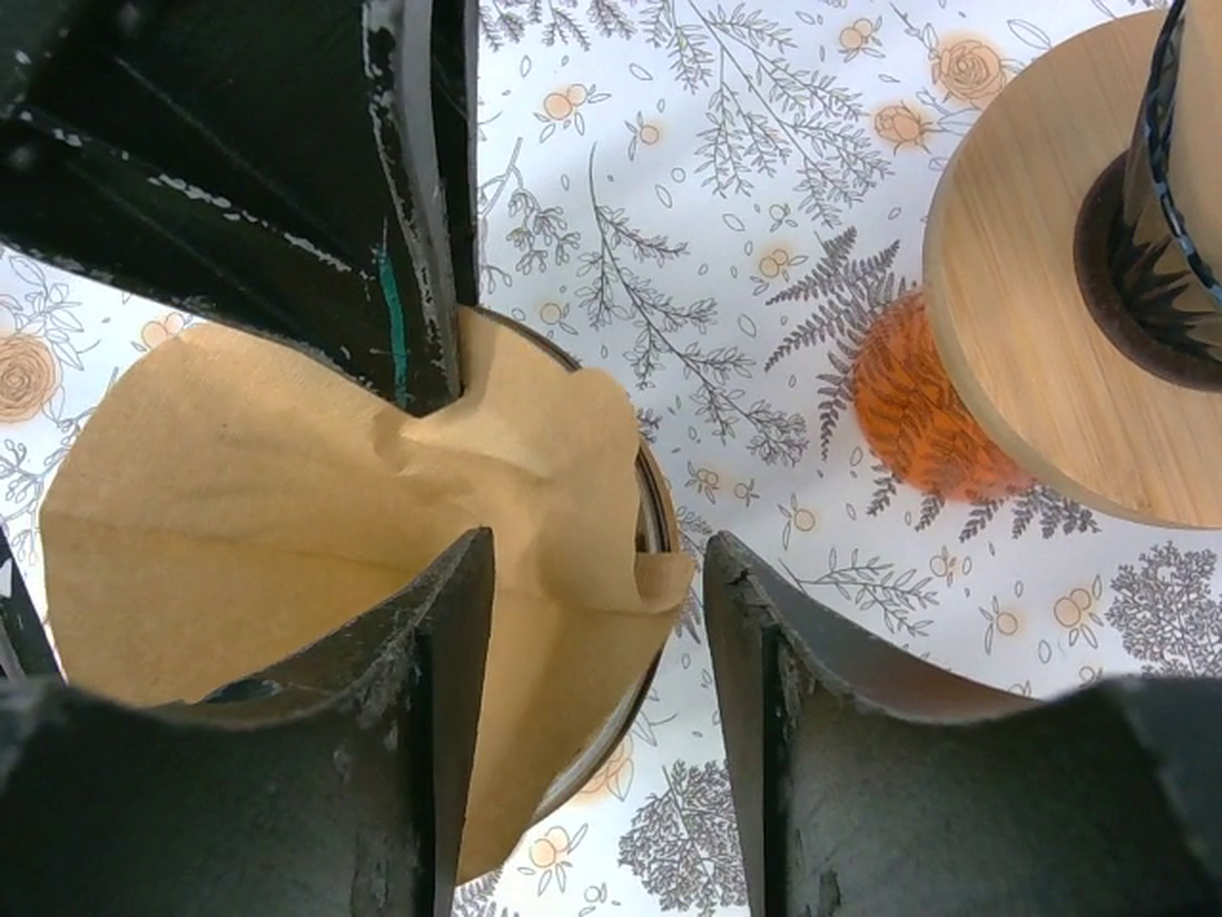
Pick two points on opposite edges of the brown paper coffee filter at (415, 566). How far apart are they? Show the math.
Real size ≈ 12.5 cm
Edges: (101, 407), (637, 679)
Apparent size = √((637 - 101)² + (679 - 407)²) = 601 px
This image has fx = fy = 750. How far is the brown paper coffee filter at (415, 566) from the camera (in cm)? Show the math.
Distance from the camera = focal length × real size / apparent size = 750 × 12.5 / 601 = 15.6 cm
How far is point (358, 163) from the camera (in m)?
0.101
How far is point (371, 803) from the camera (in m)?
0.071
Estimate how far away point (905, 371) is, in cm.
30.5
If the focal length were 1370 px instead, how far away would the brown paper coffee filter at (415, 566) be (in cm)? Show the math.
Distance from the camera = focal length × real size / apparent size = 1370 × 12.5 / 601 = 28.5 cm
